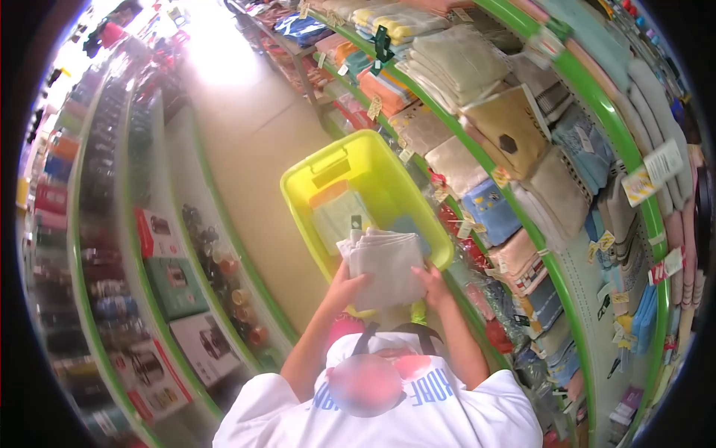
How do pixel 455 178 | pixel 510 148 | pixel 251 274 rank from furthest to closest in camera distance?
1. pixel 251 274
2. pixel 455 178
3. pixel 510 148

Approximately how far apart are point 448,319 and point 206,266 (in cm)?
142.7

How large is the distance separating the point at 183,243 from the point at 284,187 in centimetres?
80.0

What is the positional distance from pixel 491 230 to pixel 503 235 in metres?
0.05

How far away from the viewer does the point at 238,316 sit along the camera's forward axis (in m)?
1.17

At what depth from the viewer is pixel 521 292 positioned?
0.59 m

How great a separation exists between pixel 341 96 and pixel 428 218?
854 millimetres

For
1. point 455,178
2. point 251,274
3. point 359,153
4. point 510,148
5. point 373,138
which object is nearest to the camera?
point 510,148

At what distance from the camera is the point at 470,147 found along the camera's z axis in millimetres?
465

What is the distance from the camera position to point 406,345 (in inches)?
20.37

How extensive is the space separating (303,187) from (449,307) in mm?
639

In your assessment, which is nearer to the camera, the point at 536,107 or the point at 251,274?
the point at 536,107

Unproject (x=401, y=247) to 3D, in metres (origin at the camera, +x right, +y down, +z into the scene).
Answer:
(0.094, 0.073, 0.572)

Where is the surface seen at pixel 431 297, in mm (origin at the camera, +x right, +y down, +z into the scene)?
(167, 196, 531)

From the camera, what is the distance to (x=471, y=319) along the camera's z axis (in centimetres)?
124.2

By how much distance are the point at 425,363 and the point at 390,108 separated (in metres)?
0.78

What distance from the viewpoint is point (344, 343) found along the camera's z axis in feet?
1.94

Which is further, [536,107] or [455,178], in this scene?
[455,178]

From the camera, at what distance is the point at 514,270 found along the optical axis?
582 mm

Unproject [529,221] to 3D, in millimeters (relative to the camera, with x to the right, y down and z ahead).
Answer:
(363, 7, 406)

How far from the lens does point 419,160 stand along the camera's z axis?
2.565ft

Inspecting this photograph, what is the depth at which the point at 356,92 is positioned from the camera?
0.87 meters

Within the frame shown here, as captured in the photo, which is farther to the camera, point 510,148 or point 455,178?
point 455,178
